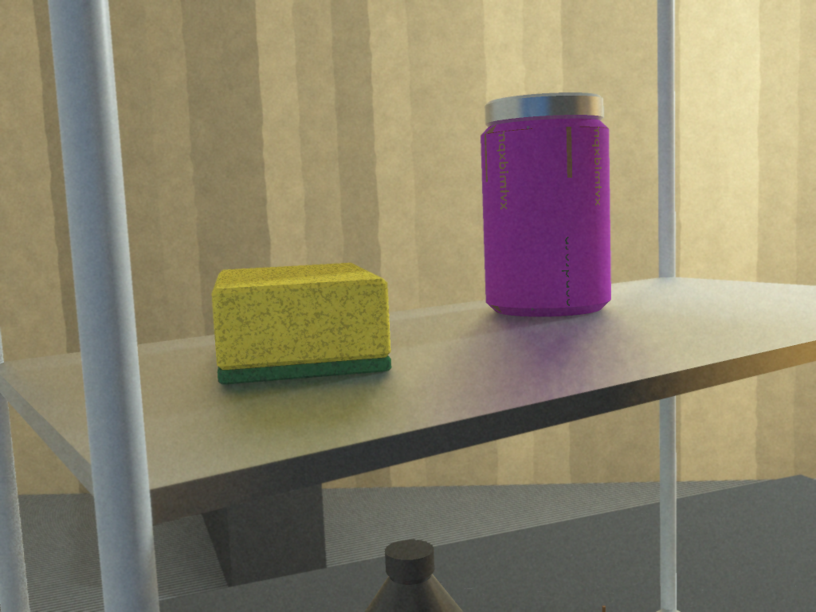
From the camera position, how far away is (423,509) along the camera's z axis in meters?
3.059

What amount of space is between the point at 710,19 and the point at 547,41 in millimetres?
589

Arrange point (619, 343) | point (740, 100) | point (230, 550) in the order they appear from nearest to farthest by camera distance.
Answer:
point (619, 343) → point (230, 550) → point (740, 100)

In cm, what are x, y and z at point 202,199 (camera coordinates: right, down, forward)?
(-79.4, -41.0, 321.7)

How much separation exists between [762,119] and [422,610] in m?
2.991

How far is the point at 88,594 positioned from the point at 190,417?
8.206ft

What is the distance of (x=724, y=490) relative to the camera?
104.7 cm

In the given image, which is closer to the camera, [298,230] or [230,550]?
[230,550]

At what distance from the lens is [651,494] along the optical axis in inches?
122.51

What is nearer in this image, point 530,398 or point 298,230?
point 530,398

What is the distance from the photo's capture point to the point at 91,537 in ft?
9.614

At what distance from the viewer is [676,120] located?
10.074ft

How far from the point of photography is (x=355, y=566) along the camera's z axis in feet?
2.869

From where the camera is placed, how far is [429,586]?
502 mm

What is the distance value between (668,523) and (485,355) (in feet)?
1.385

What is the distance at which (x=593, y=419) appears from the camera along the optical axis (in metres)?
3.230

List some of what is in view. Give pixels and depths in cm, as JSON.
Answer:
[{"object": "sponge", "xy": [300, 323], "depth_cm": 34.9}]

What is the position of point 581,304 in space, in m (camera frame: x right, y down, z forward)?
(0.103, -0.001, 0.497)
